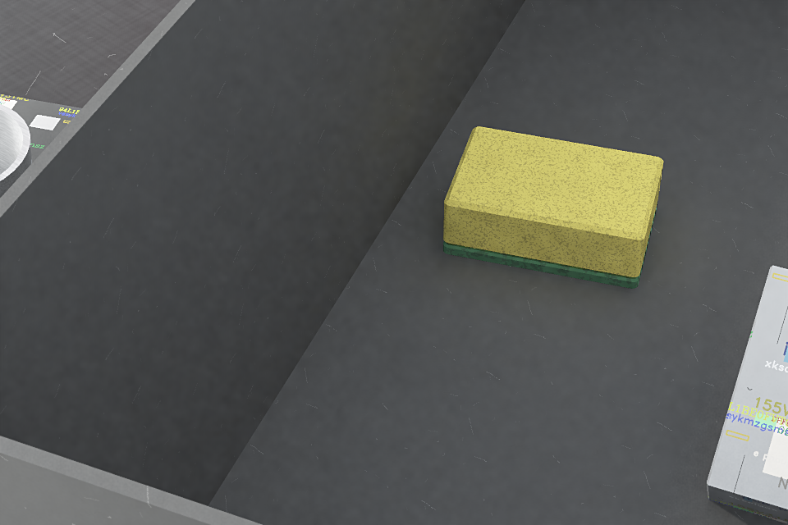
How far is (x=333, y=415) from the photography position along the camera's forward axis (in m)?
0.656

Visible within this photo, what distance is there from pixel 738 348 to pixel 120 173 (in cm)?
31.7

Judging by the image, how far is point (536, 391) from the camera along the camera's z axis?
665 millimetres

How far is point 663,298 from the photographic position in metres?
0.706

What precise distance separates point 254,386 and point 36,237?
0.208 meters

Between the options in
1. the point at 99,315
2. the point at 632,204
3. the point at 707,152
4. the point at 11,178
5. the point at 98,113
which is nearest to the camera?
the point at 98,113

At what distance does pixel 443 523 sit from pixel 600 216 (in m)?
0.164

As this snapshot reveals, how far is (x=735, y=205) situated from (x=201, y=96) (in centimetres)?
32.7

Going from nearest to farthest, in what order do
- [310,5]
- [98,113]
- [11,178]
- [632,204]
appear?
[98,113] < [310,5] < [11,178] < [632,204]

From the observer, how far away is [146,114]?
1.585ft

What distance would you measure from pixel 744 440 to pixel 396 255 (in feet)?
0.657

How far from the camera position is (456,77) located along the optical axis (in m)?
0.792

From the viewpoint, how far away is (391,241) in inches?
28.90

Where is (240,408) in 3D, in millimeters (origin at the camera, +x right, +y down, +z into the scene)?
(-61, 58, 626)

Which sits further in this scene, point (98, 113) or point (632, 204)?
point (632, 204)

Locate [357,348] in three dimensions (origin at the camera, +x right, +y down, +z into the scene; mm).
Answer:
(-16, 37, 684)

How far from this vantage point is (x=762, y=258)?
28.53 inches

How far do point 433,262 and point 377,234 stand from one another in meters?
0.032

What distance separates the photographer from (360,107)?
66.7 centimetres

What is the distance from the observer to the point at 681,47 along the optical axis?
0.846m

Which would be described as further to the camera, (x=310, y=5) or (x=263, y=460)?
(x=263, y=460)

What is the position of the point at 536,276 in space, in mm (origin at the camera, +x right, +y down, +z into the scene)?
(65, 7, 716)

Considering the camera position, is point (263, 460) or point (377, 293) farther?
point (377, 293)
